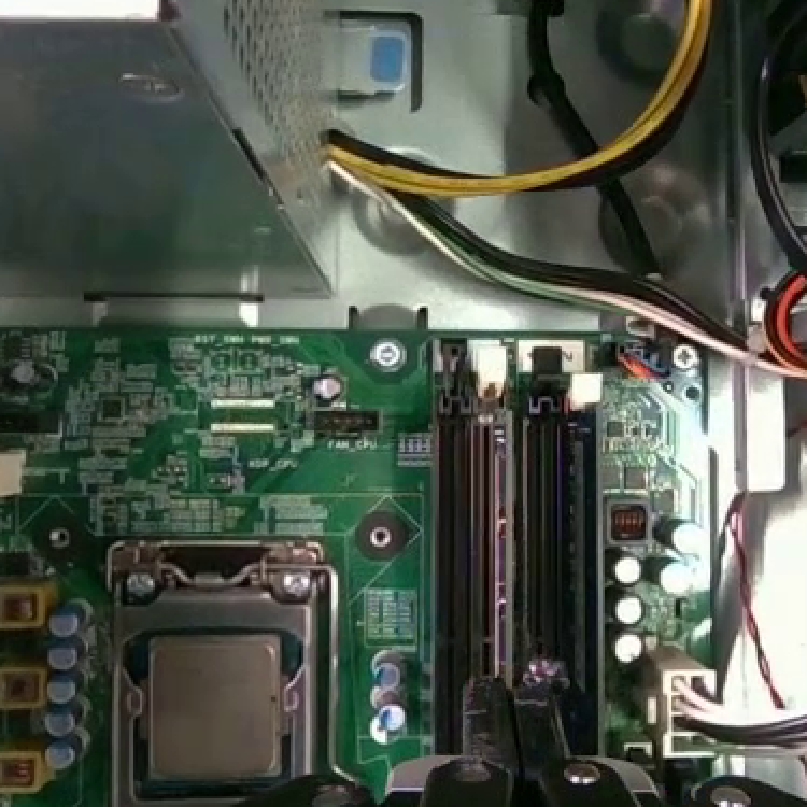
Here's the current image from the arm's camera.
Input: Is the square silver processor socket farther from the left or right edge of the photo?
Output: right
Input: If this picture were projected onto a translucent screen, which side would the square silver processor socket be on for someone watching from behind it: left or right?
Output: right
